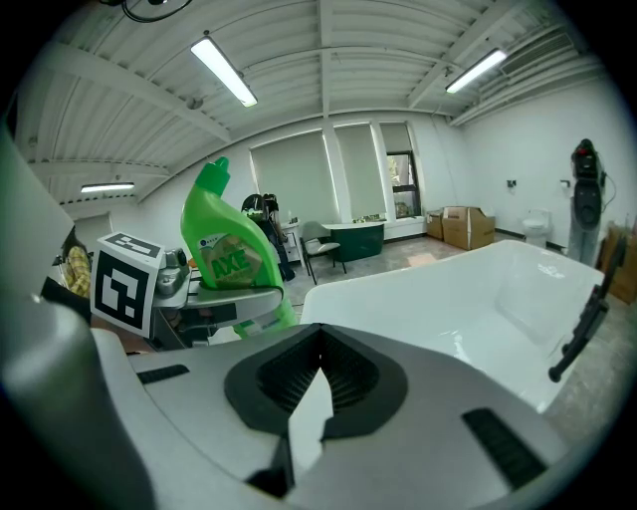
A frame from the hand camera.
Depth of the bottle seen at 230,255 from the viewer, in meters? 0.13 m.
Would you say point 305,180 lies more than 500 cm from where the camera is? No.
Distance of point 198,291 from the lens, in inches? 5 in.
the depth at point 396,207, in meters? 2.99 m.
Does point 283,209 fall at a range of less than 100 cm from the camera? No.
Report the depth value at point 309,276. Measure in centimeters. 218 cm.
